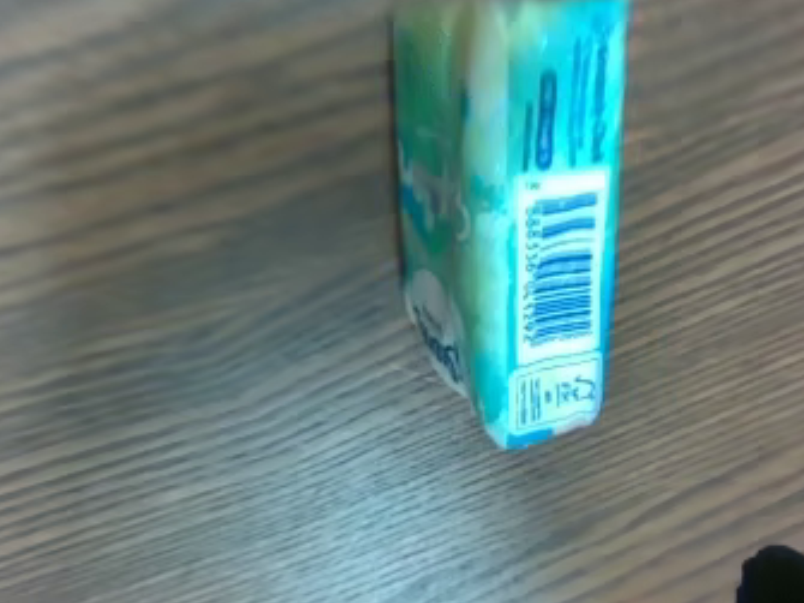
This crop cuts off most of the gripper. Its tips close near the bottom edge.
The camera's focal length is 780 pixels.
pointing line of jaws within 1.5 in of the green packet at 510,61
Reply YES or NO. NO
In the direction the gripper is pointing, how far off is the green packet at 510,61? That'd be 4.9 cm.
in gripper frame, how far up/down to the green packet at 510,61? It's 5.5 cm up in the gripper's frame.
